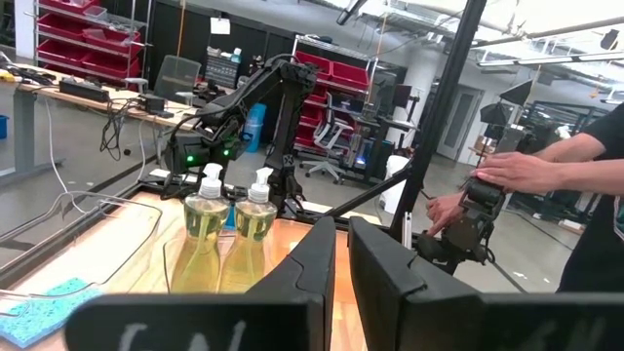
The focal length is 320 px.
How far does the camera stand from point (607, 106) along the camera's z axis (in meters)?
4.960

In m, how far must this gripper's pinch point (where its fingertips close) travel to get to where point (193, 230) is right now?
0.371

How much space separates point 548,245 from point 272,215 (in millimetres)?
4787

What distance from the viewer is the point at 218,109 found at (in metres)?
0.643

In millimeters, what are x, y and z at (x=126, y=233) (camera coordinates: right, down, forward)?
(-393, 115, 653)

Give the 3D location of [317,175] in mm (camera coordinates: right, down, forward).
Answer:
(37, -49, 4348)

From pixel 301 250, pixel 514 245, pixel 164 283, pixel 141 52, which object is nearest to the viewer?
pixel 301 250

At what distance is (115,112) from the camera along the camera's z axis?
6.282 ft

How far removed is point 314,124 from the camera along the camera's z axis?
4.626m

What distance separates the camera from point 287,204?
915mm

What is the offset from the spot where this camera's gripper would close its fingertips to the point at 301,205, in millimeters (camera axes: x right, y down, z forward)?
(-49, 61, 844)

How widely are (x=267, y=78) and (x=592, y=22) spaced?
17.265ft

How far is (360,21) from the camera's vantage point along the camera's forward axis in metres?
4.852

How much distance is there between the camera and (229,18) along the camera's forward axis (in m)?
4.572

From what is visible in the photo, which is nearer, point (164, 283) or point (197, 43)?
point (164, 283)

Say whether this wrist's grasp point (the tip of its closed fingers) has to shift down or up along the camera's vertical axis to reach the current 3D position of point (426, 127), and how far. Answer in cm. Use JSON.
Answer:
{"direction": "up", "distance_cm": 15.8}

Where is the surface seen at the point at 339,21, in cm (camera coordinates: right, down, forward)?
(38.2, -237.9, 477.3)

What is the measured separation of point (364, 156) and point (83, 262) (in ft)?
13.540

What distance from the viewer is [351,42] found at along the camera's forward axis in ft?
16.042

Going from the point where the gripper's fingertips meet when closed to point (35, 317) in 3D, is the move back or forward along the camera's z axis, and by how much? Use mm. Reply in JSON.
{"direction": "forward", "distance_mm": 298}

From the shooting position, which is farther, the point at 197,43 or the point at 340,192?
the point at 197,43

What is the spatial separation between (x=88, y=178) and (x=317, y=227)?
10.480ft

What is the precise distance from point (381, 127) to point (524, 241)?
2.309 m

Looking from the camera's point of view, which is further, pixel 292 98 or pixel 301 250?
pixel 292 98

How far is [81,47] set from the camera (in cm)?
411.6

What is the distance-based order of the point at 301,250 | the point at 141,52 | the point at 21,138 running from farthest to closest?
the point at 141,52 > the point at 21,138 > the point at 301,250

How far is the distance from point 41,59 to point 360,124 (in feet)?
13.723
